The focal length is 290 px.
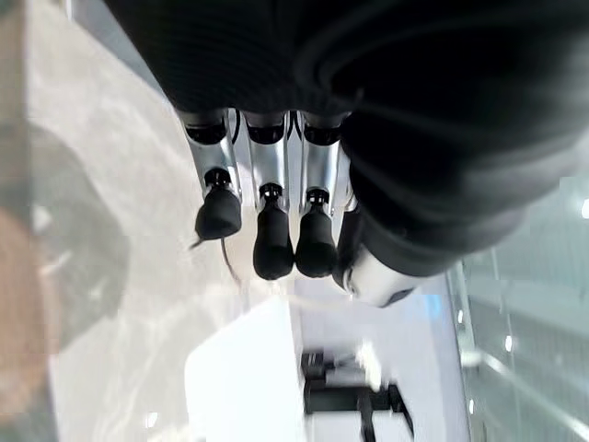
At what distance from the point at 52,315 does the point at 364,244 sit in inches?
4.73

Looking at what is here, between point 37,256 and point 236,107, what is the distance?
0.098 metres

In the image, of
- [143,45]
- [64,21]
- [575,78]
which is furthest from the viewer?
[64,21]

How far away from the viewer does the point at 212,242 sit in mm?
239

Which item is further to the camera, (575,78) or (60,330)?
(60,330)

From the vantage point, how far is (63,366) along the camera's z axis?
0.363 ft

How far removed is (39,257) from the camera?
10.9cm

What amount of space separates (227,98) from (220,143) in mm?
49

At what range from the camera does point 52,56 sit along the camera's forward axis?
4.90 inches

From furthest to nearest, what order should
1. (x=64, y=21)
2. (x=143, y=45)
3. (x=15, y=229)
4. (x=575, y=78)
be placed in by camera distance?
(x=64, y=21), (x=15, y=229), (x=143, y=45), (x=575, y=78)

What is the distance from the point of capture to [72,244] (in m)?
0.119

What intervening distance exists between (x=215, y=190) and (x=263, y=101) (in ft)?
0.215

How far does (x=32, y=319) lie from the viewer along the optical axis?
0.105 m

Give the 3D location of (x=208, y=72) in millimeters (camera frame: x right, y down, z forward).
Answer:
(-20, -36, 62)

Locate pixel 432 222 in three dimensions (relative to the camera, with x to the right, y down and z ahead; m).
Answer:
(0.030, -0.004, 0.066)

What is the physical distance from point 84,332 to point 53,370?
16 millimetres

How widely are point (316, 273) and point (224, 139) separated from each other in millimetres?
68

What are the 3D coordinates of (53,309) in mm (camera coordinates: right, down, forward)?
(-95, 27, 110)

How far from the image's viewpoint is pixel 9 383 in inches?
3.83

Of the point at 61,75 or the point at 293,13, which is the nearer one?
the point at 293,13

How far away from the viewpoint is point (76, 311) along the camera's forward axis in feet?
0.382

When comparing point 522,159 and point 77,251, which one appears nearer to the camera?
point 522,159

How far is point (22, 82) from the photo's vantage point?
11.2 cm
